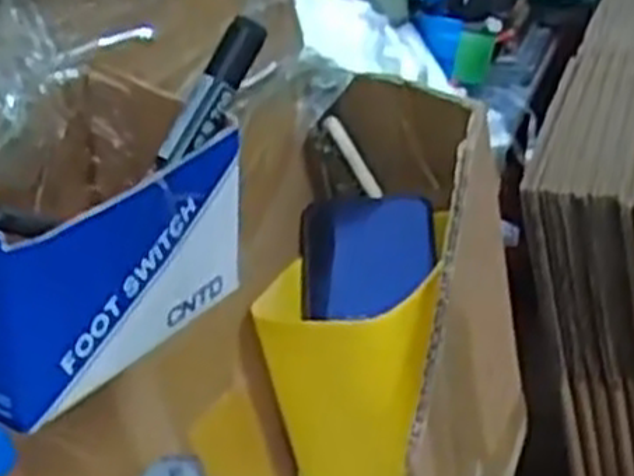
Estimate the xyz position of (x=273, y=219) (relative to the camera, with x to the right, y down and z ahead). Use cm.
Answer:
(-2.5, -1.1, 61.9)

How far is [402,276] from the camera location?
2.030ft

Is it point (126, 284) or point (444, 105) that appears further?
point (444, 105)

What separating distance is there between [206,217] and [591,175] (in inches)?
22.44

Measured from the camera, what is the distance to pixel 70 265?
337mm

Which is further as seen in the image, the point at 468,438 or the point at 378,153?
the point at 378,153

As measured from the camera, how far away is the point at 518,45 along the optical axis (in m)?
1.425

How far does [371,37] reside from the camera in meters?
1.045

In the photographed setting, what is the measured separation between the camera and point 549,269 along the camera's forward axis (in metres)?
0.881

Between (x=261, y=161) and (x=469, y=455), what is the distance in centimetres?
20.2

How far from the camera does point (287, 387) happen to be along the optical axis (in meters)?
0.559

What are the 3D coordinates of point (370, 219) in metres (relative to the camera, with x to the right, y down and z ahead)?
(0.031, -0.011, 0.628)

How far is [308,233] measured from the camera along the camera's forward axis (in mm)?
632

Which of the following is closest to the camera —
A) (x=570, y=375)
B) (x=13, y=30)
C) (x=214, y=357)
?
(x=13, y=30)

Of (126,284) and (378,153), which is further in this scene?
(378,153)

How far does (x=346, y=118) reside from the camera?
2.122ft

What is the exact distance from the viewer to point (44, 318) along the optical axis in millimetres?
336

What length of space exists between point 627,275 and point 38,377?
0.649 m

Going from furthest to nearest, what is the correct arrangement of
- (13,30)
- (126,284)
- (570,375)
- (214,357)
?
(570,375) → (214,357) → (13,30) → (126,284)

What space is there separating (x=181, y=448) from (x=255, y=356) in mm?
66

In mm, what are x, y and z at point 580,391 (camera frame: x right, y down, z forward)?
(238, 139, 961)

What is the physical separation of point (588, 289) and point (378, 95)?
1.108 feet

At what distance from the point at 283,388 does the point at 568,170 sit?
0.434 meters
